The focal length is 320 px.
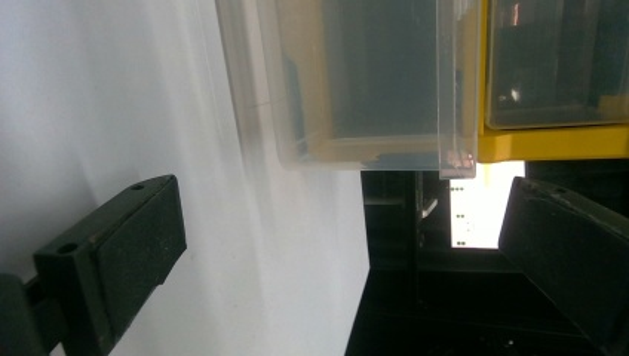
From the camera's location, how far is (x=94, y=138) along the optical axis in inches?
3.54

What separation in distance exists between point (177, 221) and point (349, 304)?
1.076 ft

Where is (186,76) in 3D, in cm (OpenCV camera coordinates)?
(-5.0, -4.0, 12.6)

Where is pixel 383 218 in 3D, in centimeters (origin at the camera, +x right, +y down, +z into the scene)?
(34.5, 20.4, 160.1)

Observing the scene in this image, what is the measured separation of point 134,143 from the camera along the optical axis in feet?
0.34

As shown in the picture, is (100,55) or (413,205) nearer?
(100,55)

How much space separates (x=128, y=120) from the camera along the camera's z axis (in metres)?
0.10

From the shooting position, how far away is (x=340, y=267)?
0.34 m

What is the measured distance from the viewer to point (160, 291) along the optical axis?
110 millimetres

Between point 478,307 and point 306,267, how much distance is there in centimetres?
113.5

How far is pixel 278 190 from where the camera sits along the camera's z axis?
0.20m

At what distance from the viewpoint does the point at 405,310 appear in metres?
1.16

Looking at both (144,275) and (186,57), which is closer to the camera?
(144,275)

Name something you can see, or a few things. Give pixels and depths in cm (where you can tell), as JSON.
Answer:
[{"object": "organizer", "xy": [551, 141], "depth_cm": 17.9}, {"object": "drawer", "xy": [356, 89]}]

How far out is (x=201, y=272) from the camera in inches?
5.23

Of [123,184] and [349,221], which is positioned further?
[349,221]

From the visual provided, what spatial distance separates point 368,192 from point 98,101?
1563 mm

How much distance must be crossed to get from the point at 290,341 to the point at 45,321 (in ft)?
0.61
